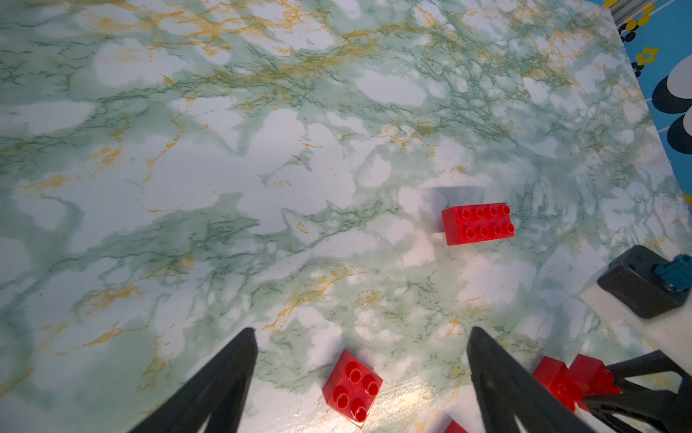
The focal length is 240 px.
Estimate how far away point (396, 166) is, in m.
0.251
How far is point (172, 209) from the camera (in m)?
0.178
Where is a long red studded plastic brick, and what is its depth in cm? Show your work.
Position in the image: (477, 224)
Endpoints: (444, 227), (510, 218)
Apparent size = √((510 − 444)² + (227 − 218)²) = 67 px
True size ≈ 6.5 cm
Depth = focal length × true size ÷ apparent size = 240 × 6.5 ÷ 67 = 23.3 cm
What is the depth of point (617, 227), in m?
0.342
